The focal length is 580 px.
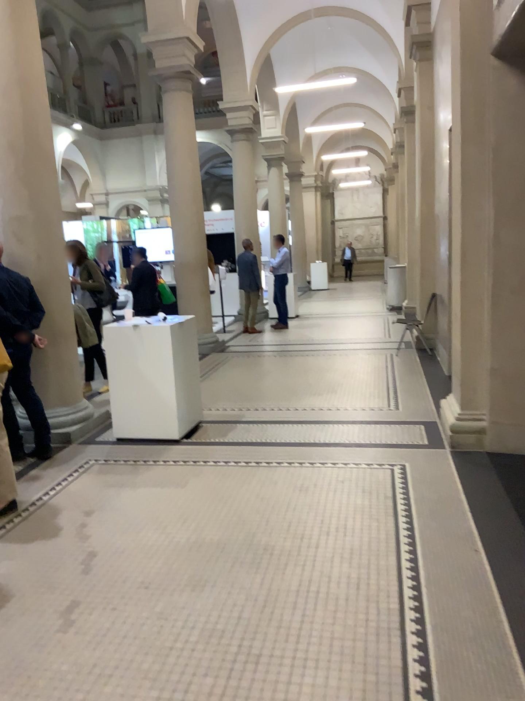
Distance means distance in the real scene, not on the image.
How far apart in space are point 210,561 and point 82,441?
244cm

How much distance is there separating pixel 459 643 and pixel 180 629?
1.11 m

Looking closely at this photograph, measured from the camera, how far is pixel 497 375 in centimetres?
411

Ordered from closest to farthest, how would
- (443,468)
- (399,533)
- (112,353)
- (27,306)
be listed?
1. (399,533)
2. (443,468)
3. (27,306)
4. (112,353)

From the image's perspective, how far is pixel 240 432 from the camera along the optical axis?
16.3 feet

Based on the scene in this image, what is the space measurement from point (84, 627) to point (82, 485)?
1.70 m

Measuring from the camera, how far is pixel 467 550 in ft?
9.46

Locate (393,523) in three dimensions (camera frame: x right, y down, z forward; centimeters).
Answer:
(72, 97, 323)

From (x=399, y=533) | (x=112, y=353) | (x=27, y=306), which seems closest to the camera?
(x=399, y=533)

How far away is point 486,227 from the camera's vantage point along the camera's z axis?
402 cm

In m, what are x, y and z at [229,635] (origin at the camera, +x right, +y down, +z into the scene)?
(-0.14, 1.16, 2.36)

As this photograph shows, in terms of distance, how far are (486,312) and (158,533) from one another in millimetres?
2651

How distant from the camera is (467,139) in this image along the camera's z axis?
4.00 metres

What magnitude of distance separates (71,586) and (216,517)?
92 centimetres

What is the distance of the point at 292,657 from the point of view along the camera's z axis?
2.21 meters

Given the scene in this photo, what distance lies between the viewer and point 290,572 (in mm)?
2791

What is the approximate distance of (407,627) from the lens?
2.35 m

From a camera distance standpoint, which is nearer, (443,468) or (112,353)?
(443,468)

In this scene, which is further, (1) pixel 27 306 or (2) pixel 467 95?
(1) pixel 27 306

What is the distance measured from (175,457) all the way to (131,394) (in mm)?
723

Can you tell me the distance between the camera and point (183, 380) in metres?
4.99

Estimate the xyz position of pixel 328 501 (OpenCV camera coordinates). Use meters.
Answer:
(0.39, 0.93, 3.56)
